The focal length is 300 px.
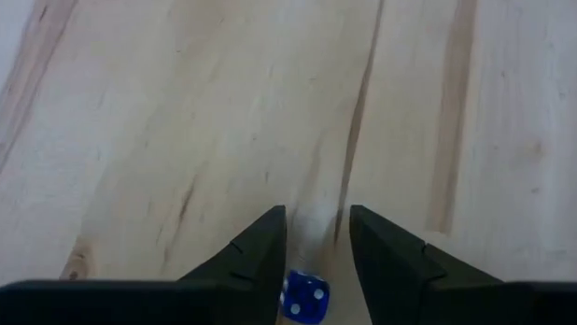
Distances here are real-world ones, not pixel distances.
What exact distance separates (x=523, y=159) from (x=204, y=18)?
142mm

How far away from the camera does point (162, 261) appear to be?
101mm

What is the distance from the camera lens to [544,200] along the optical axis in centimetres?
12.0

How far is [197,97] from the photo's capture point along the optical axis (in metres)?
0.113

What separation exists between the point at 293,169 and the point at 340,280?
0.043 metres

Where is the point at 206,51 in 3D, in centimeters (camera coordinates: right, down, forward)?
(-3.2, -4.3, 11.8)

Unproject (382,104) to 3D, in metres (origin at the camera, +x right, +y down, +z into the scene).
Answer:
(0.038, -0.023, 0.121)

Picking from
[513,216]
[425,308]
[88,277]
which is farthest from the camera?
[513,216]

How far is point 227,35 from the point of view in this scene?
0.120 meters

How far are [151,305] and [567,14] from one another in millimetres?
203

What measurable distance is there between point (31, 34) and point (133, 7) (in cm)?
3.7

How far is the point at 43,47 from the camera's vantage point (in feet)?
0.365

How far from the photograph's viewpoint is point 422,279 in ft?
0.196

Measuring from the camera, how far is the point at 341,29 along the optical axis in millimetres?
126

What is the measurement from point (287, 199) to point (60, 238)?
0.076 m

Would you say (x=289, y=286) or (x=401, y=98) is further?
(x=401, y=98)

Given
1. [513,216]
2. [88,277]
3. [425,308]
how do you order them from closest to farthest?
[425,308]
[88,277]
[513,216]

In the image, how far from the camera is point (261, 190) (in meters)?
0.109

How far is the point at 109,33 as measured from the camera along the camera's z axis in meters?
0.115

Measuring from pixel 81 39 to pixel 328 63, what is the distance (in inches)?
3.70

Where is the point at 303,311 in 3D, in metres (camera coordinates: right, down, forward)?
(0.005, 0.048, 0.098)

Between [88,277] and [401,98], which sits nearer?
[88,277]

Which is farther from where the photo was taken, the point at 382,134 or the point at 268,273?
the point at 382,134
